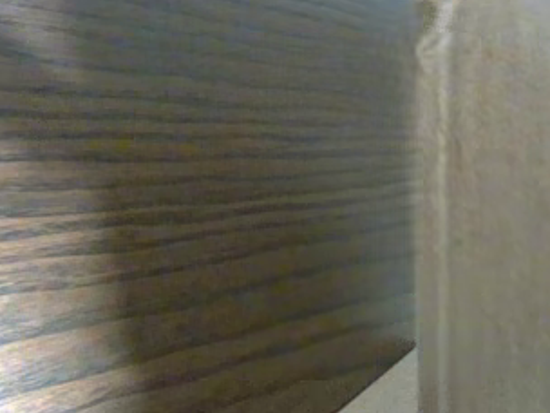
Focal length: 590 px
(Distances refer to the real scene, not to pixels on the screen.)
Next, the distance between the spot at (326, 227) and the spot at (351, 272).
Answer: 2.8 cm
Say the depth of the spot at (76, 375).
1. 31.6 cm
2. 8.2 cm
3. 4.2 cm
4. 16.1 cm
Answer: 4
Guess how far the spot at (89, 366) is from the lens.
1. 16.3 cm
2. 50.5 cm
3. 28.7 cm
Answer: 1
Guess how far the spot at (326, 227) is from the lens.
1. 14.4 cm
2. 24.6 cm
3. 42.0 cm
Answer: 2
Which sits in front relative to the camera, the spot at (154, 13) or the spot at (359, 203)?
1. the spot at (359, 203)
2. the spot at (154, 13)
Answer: 2
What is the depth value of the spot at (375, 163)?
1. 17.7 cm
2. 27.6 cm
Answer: 2
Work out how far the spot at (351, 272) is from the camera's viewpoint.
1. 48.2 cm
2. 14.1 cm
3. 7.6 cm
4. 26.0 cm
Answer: 4
